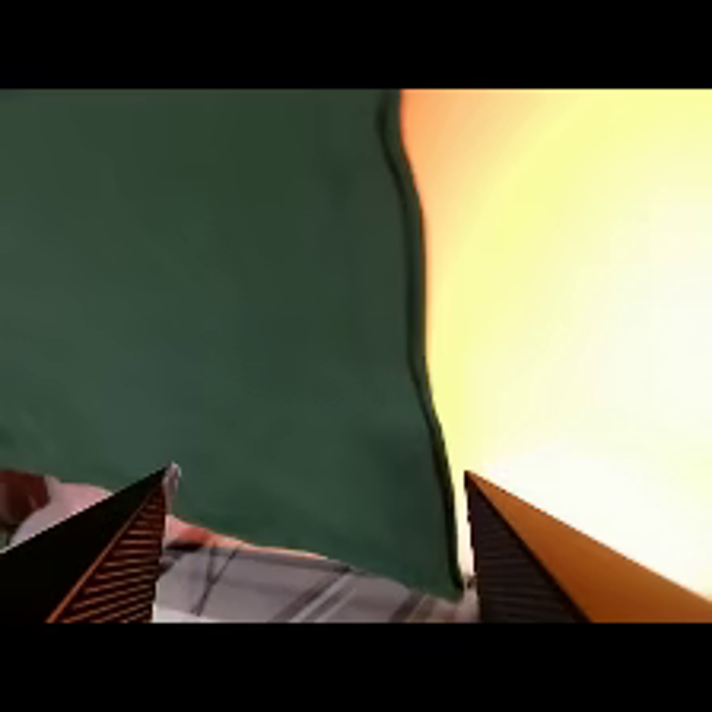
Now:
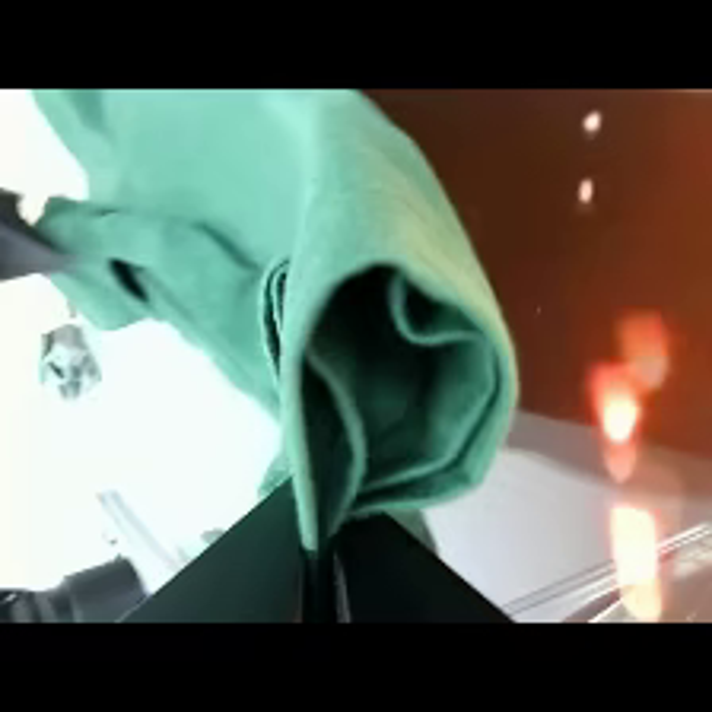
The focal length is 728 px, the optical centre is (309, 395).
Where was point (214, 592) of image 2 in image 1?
on the gripper
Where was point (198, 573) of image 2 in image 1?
on the gripper
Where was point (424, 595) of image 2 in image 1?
on the gripper
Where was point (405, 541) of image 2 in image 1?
on the gripper
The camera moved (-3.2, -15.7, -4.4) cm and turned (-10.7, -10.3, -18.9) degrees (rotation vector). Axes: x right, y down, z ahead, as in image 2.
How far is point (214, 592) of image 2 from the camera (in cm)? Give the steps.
Same point in image 1: it moves with the camera, so can't triangulate
Estimated depth: about 13.1 cm
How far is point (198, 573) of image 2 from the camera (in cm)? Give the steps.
Same point in image 1: it moves with the camera, so can't triangulate
Estimated depth: about 13.6 cm
